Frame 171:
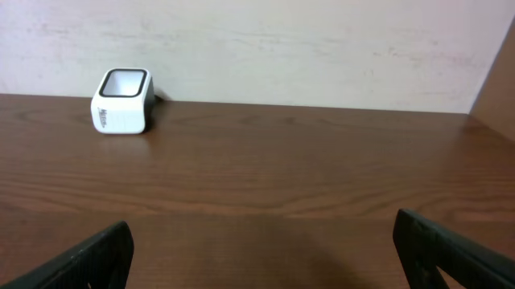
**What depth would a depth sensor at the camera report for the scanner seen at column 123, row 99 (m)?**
0.444m.

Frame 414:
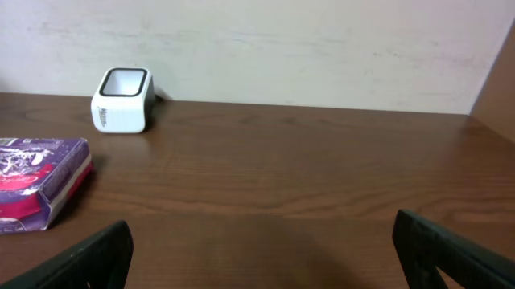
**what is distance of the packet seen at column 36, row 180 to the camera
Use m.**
0.269m.

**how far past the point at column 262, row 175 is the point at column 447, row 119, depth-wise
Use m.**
0.217m.

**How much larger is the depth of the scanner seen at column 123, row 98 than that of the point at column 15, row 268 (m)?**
0.197m.

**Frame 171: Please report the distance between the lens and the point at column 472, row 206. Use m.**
0.355m.

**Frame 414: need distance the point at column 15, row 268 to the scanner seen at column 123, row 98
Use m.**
0.277m.

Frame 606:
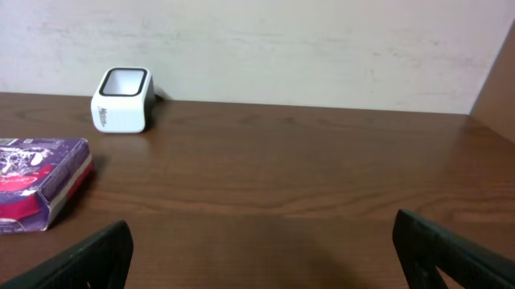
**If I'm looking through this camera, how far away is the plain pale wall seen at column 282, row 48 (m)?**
0.553m.

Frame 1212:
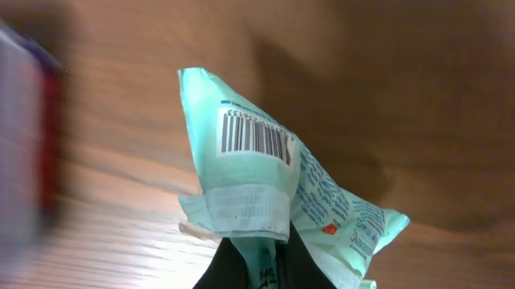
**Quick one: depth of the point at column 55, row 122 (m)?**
0.162m.

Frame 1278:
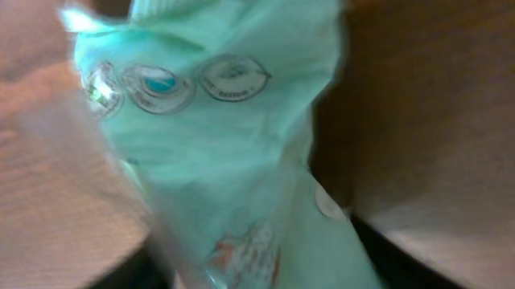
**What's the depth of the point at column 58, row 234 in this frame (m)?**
0.142m.

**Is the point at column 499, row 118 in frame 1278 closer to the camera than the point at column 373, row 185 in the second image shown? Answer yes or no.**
Yes.

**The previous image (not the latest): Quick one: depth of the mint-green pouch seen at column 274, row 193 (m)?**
0.073m.

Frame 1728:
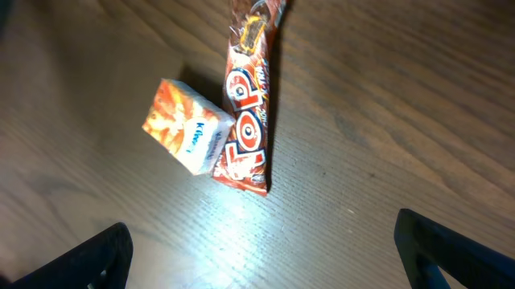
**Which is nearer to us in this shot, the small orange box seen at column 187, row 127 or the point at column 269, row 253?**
The small orange box seen at column 187, row 127.

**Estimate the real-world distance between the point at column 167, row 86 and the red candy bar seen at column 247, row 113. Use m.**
0.072m.

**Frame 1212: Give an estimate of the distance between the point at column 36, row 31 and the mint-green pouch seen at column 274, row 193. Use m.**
0.186m.

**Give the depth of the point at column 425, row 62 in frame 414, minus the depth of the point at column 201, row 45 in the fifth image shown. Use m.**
0.493m.

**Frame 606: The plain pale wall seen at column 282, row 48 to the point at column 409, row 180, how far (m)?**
0.350m.

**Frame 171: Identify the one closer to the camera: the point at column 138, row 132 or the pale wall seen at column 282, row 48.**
The point at column 138, row 132.

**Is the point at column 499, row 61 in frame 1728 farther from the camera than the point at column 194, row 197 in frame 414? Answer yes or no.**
No.

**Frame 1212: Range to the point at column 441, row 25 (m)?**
0.158m.

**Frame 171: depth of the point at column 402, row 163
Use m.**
0.437m.

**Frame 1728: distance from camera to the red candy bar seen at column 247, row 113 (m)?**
0.209m.

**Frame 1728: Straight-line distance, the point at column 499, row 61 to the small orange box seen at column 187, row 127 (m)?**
0.229m.

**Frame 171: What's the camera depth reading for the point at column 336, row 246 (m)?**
0.289m.

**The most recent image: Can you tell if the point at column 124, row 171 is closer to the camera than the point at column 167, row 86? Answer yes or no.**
No.

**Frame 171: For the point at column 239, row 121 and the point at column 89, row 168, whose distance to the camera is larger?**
The point at column 239, row 121.

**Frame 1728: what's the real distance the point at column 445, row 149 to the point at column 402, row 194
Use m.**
0.046m.

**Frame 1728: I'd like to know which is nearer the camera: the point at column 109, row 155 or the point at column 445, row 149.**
The point at column 445, row 149.

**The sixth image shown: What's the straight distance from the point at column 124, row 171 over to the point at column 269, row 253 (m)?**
0.170m.

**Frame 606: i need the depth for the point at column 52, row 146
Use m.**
0.319m.

